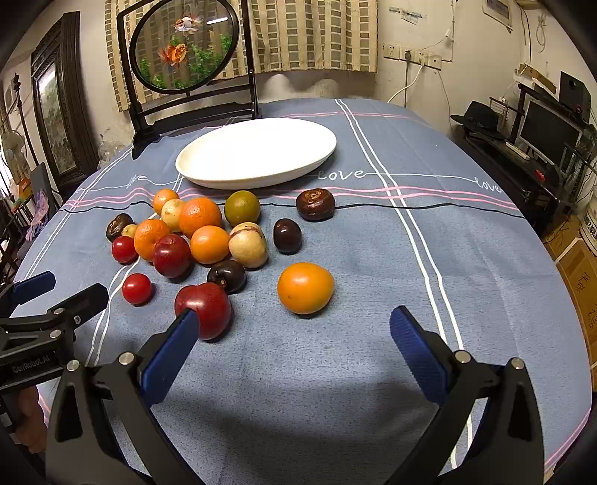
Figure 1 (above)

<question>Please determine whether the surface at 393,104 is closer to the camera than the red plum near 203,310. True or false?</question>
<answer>False.</answer>
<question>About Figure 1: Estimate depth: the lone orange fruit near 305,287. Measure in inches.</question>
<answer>Around 5.8 inches.</answer>
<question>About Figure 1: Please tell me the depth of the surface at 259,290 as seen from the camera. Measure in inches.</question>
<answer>Around 7.2 inches.</answer>
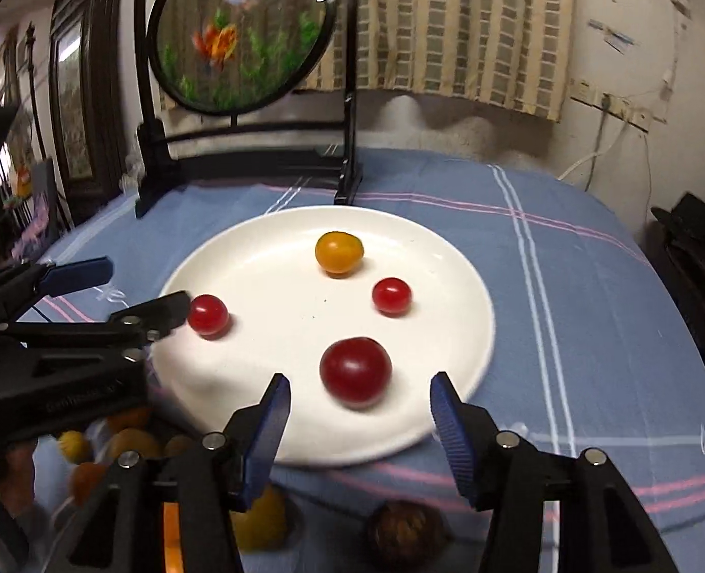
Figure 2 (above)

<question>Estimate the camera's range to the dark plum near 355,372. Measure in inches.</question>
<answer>Around 6.3 inches.</answer>
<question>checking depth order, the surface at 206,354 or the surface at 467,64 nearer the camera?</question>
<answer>The surface at 206,354.</answer>
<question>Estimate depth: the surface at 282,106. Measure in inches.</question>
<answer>Around 37.8 inches.</answer>
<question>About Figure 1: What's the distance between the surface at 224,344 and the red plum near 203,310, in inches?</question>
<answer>Around 1.3 inches.</answer>
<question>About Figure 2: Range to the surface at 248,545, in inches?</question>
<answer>Around 4.0 inches.</answer>
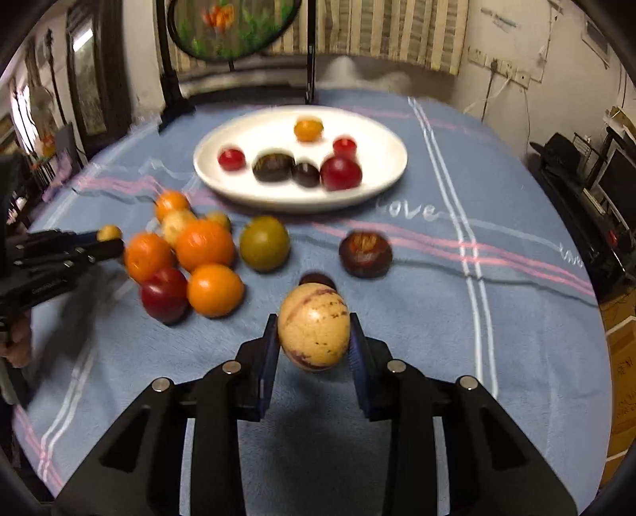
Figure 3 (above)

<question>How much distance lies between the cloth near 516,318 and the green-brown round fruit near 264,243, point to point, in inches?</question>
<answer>Around 8.3 inches.</answer>
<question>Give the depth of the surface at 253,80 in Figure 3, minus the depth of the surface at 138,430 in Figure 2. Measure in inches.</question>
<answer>30.6 inches.</answer>
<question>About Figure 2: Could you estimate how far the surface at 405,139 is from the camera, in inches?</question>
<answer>Around 37.4 inches.</answer>
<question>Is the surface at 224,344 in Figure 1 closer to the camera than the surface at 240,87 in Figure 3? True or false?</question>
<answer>True.</answer>
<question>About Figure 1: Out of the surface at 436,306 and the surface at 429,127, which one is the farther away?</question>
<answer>The surface at 429,127.</answer>
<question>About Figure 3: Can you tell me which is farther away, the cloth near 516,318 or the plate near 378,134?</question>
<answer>The plate.</answer>
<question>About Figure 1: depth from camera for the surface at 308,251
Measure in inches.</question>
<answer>Around 8.3 inches.</answer>
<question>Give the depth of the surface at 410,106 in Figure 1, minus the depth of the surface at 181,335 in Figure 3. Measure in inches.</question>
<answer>31.7 inches.</answer>
